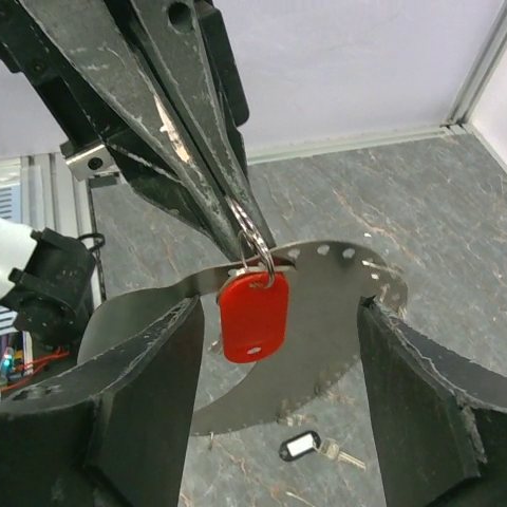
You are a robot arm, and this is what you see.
<question>An instruction says 'move ___ from the silver key at x=329, y=449 to reach the red tag at x=251, y=303' in the camera's view. Which word would make it wrong, right or left? Format: JSON</question>
<answer>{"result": "right"}</answer>
<question>If the silver key at x=329, y=449 is nudged a bit to the left in the camera view, does the horizontal gap between it and the red tag at x=251, y=303 shrink? Format: JSON</question>
<answer>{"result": "yes"}</answer>
